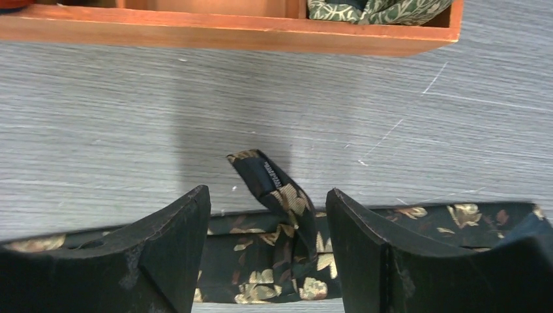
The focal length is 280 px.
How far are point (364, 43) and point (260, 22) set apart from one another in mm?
63

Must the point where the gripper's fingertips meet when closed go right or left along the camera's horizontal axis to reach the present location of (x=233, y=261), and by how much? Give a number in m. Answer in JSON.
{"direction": "left", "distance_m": 0.024}

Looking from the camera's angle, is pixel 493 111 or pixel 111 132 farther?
pixel 493 111

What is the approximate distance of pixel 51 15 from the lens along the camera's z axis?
122 millimetres

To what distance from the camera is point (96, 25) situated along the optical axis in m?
0.132

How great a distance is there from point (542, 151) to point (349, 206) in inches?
8.85

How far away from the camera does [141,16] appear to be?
128 millimetres

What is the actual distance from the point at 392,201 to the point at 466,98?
0.313ft

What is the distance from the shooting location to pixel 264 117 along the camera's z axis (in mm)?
192

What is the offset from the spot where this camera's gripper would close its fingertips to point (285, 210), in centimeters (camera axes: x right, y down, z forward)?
(1.1, 1.3, 2.5)

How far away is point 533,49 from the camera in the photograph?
21.1cm

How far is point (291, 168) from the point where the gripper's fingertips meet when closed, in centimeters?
5.5

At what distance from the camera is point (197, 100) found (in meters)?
0.183

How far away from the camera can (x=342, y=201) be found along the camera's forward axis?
0.119 metres

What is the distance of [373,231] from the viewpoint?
87 millimetres

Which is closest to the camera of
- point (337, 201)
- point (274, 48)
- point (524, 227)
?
point (337, 201)

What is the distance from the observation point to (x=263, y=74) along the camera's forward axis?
18.6 cm

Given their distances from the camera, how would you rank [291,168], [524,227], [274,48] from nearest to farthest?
[274,48], [291,168], [524,227]

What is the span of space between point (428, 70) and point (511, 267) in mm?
198

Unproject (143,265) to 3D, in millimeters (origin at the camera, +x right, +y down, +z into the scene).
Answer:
(-34, 28, 73)

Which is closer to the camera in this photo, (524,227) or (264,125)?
(264,125)

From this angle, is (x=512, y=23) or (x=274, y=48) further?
(x=512, y=23)

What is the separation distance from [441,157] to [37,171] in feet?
0.926

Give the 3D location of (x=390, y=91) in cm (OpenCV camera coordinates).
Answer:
(8.4, -4.9, 20.1)

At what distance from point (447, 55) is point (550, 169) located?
0.451 feet

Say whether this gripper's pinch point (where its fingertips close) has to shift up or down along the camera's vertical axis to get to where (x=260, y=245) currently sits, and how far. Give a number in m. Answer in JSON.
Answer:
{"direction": "down", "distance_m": 0.042}

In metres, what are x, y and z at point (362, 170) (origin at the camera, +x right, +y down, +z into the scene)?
(0.066, 0.008, 0.209)
